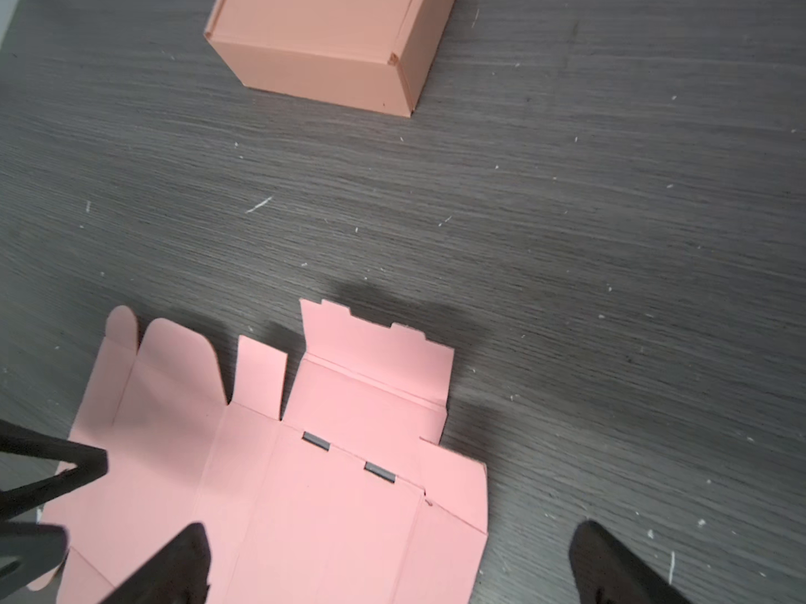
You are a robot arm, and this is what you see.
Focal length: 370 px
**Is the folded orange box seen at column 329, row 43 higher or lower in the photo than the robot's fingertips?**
In the photo, the folded orange box seen at column 329, row 43 appears higher than the robot's fingertips.

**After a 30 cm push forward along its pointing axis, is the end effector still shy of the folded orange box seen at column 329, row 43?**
no

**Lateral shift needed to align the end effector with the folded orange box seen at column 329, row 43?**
That's 3.5 cm to the left.

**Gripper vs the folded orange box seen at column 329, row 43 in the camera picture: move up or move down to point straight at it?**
Should be up.

